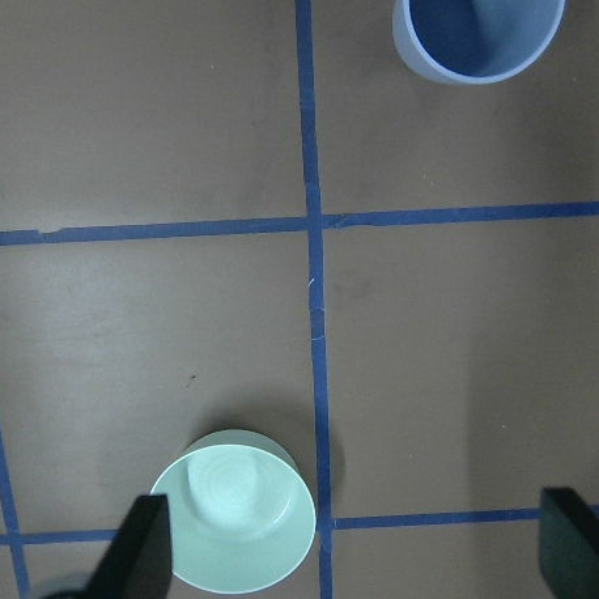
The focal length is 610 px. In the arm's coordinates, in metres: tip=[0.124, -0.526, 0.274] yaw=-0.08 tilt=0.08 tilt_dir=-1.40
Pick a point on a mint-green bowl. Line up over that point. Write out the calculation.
Mint-green bowl: pixel (238, 493)
Spot straight below the gripper: (317, 298)
Offset right in the picture ≈ -0.063 m
Offset up in the picture ≈ -0.153 m
Picture right, in the arm's axes = (cos(yaw), sin(yaw)) = (cos(-0.08), sin(-0.08)) = (0.997, -0.080)
Picture up, in the arm's axes = (-sin(yaw), cos(yaw)) = (0.080, 0.997)
Move = offset right · picture right + offset up · picture up = -0.063 · (0.997, -0.080) + (-0.153) · (0.080, 0.997) = (-0.075, -0.148) m
Goal = tip + move = (0.124, -0.526) + (-0.075, -0.148) = (0.049, -0.674) m
Length of the move = √((-0.075)² + (-0.148)²) = 0.166 m
Lined up before moving (within 0.02 m)? 0.166 ≥ 0.02, so no
